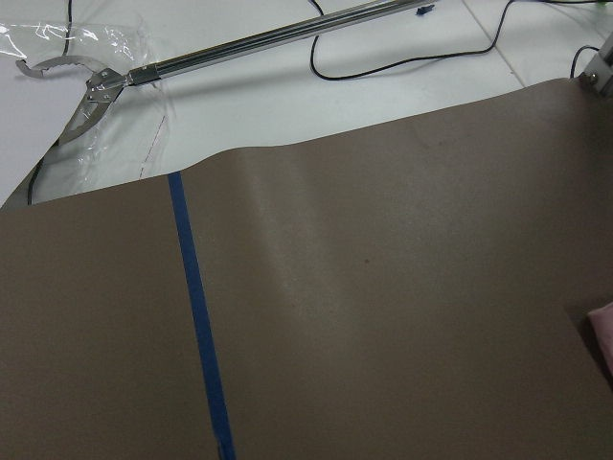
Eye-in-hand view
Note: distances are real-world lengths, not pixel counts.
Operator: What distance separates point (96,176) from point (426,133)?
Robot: The real-world distance between point (96,176) and point (426,133) is approximately 34.3 centimeters.
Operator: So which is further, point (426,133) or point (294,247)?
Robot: Between point (426,133) and point (294,247), the object deeper in the scene is point (426,133).
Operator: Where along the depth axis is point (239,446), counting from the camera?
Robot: The estimated depth of point (239,446) from the camera is 26.3 centimeters.
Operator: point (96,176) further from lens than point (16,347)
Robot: Yes
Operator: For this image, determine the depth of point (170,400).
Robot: From where the picture was taken, point (170,400) is about 27.5 centimeters away.
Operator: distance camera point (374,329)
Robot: Looking through the camera, point (374,329) is about 29.6 centimeters away.
